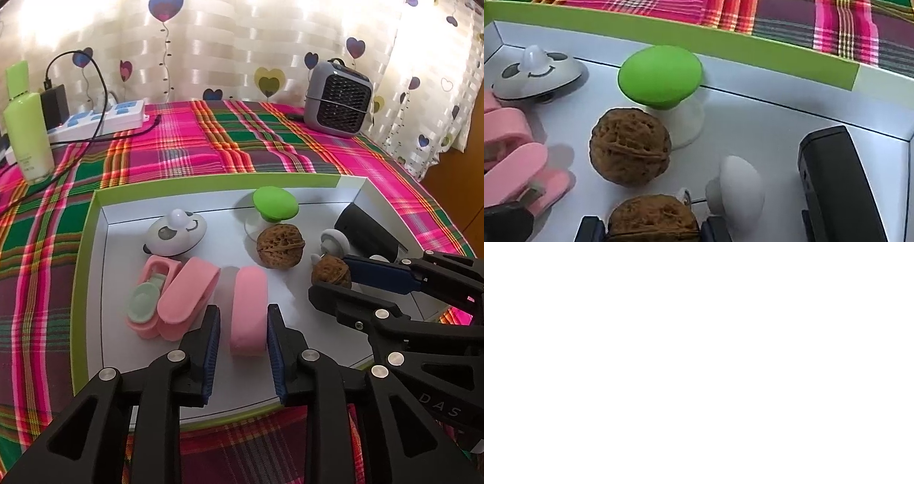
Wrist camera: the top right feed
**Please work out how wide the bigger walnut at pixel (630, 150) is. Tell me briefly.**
I'd say 31 millimeters.

